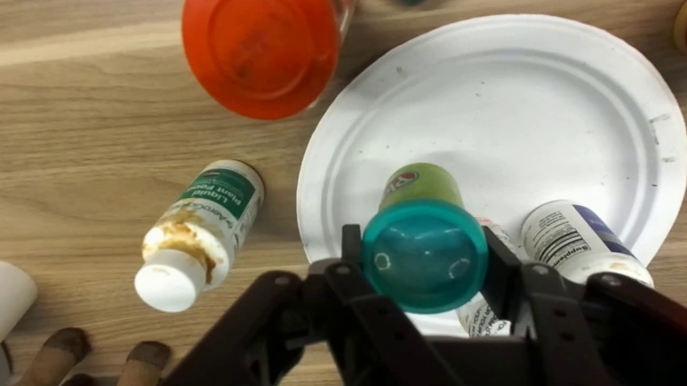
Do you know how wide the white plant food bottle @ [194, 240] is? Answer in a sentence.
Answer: It measures about 41mm.
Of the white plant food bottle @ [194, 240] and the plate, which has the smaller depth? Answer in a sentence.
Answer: The white plant food bottle is nearer the lens.
